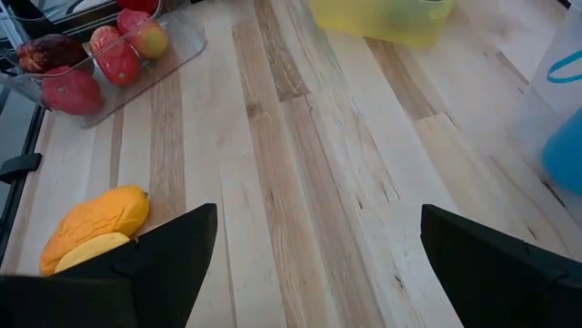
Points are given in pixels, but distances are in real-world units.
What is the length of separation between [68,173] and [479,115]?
19.93 inches

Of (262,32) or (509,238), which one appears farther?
(262,32)

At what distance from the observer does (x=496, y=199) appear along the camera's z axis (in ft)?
0.869

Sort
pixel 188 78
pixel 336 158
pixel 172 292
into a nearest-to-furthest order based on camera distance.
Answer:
pixel 172 292
pixel 336 158
pixel 188 78

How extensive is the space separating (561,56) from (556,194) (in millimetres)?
116

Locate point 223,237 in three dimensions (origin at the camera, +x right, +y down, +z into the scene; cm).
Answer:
(-7.0, 7.3, 30.2)

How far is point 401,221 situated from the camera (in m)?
0.273

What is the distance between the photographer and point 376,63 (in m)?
0.371

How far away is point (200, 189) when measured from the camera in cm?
33.5

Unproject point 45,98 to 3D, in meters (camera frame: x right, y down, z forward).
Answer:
(-0.320, -0.087, 0.381)

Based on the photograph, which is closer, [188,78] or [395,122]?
[395,122]

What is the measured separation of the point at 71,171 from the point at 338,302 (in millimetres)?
378

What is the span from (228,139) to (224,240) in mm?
123

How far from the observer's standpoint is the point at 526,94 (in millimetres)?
304

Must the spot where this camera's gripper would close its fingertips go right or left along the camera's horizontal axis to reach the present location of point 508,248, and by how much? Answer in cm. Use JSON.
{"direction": "right", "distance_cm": 4.1}

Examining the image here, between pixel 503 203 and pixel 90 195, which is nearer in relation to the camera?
pixel 503 203

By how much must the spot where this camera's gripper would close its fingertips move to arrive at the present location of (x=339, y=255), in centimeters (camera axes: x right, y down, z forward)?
(3.3, 6.4, 16.1)

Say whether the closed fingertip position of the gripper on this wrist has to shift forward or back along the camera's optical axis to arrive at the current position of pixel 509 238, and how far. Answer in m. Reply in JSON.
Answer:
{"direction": "back", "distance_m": 0.032}

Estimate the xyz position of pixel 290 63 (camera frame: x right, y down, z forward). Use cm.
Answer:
(-0.2, -14.0, 40.3)

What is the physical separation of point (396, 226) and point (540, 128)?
0.176 meters

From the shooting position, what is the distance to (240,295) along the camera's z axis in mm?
271

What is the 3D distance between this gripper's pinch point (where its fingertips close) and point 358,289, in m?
0.176

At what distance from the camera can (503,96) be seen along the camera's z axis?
31.3 cm

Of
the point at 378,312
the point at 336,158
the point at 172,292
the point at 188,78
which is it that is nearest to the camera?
the point at 172,292

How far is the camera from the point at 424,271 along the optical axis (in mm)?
250

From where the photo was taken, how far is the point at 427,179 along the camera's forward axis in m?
0.287

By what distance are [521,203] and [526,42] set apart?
206 mm
